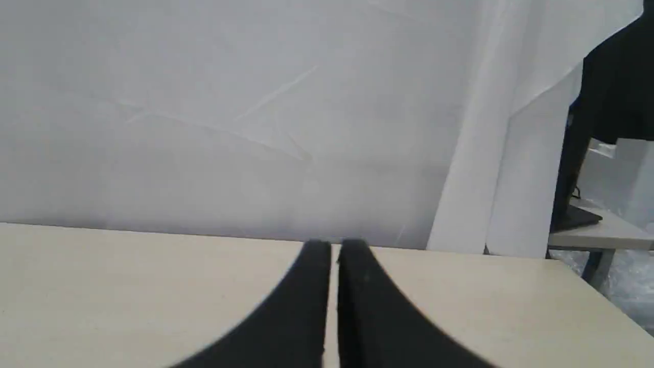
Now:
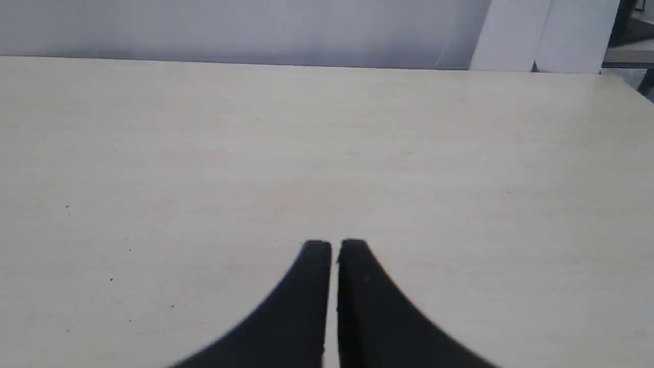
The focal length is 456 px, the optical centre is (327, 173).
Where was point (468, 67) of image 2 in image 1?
[425, 248]
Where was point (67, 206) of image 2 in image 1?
out of view
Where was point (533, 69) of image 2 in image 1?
[485, 252]
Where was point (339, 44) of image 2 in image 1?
[307, 222]
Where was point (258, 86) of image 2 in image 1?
[226, 261]
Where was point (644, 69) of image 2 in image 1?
[586, 252]
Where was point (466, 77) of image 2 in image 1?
[426, 255]
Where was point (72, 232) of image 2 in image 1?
out of view
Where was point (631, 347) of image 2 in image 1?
out of view
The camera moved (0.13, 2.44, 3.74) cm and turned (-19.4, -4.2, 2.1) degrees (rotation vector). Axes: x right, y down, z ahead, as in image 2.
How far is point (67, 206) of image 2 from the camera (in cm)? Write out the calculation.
In image 1: out of view, so can't triangulate
Depth ≈ 39.5 cm
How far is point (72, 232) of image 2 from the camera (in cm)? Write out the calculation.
In image 1: out of view, so can't triangulate
Depth ≈ 36.9 cm
